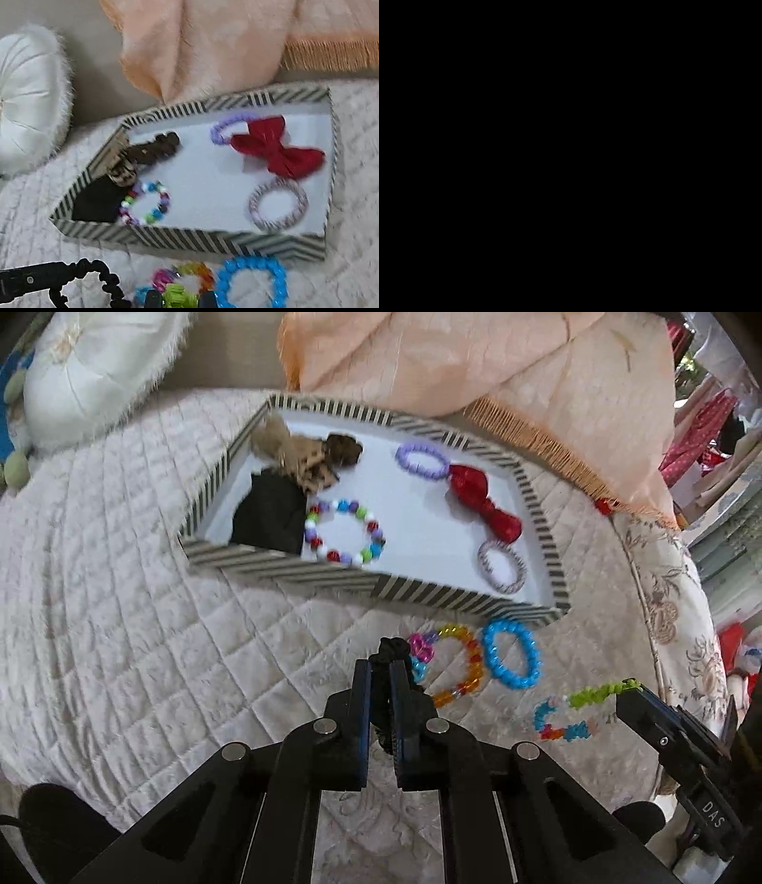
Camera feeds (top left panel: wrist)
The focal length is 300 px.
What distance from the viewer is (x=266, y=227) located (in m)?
0.248

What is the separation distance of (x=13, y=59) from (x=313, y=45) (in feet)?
1.997

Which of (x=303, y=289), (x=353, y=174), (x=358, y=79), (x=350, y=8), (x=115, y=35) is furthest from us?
(x=115, y=35)

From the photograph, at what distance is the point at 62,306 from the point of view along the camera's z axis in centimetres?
19.0

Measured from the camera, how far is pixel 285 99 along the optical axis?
370 millimetres

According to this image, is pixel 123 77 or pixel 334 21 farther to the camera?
pixel 123 77

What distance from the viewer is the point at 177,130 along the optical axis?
461mm

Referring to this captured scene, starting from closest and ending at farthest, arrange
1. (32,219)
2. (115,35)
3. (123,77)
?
(32,219), (115,35), (123,77)

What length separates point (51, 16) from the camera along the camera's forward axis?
0.623 meters

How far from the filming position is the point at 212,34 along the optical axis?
0.472 m

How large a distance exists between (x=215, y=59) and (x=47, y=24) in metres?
0.453

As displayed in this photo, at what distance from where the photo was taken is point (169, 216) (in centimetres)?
31.1

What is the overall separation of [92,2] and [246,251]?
23.56 inches

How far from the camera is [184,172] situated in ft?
1.201

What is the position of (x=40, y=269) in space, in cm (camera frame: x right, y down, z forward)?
(-10.8, 7.8, 18.1)

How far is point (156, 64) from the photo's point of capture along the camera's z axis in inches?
21.15

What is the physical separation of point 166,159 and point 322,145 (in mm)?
205

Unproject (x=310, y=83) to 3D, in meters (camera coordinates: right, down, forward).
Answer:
(0.190, -0.119, 0.439)

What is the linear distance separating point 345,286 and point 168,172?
0.253 metres

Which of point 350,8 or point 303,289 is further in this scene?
point 350,8

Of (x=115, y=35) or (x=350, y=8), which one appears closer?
(x=350, y=8)

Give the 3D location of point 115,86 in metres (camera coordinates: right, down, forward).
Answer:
(-0.168, -0.164, 0.671)

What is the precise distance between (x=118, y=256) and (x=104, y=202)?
0.070 meters
